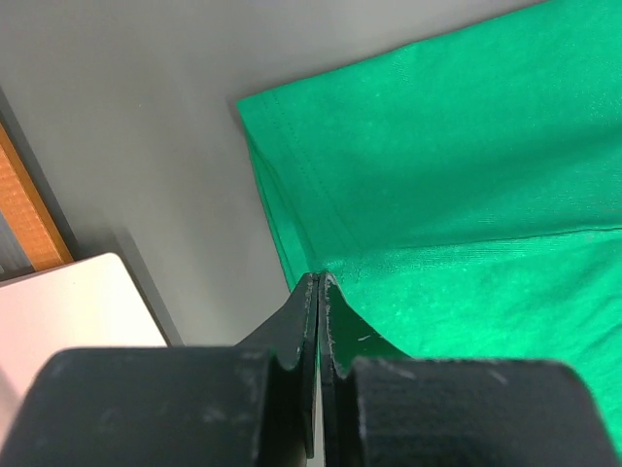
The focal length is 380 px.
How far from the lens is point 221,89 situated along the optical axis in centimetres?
20.7

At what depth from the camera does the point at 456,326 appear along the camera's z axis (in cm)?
24.9

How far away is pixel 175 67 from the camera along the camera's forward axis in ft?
0.67

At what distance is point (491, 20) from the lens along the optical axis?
189 millimetres

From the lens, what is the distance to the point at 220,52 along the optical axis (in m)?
0.20

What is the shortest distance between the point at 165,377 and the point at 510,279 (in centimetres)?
24.5

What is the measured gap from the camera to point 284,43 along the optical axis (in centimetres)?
19.8

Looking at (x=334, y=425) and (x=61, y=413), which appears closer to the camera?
(x=61, y=413)

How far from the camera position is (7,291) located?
0.719 feet

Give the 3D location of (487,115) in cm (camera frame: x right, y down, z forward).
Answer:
(9.2, -6.4, 20.2)

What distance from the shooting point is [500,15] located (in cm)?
19.0

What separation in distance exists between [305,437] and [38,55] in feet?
0.79

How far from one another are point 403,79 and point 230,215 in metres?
0.12

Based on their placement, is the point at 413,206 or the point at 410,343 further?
the point at 410,343

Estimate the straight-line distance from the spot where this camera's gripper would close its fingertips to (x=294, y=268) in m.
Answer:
0.09

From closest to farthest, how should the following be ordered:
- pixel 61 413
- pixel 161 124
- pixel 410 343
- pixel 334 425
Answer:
pixel 61 413 → pixel 334 425 → pixel 161 124 → pixel 410 343

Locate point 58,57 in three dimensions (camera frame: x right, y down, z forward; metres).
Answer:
(-0.139, -0.095, 0.203)

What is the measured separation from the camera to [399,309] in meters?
0.25

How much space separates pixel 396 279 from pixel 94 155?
196 millimetres

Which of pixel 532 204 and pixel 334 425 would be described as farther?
pixel 532 204

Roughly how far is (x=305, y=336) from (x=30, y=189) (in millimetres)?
209

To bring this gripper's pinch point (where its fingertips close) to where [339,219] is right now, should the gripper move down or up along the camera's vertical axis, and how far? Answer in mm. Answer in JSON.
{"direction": "up", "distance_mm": 28}

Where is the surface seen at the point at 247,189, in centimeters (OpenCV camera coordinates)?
(-4.1, -2.6, 22.4)

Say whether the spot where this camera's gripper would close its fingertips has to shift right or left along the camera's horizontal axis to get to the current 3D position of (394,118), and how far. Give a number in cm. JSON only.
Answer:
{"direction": "right", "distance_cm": 4.1}

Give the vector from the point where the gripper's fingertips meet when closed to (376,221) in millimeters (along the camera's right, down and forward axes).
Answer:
(35, -27, 77)

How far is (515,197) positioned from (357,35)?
0.416ft

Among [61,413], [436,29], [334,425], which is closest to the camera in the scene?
[61,413]
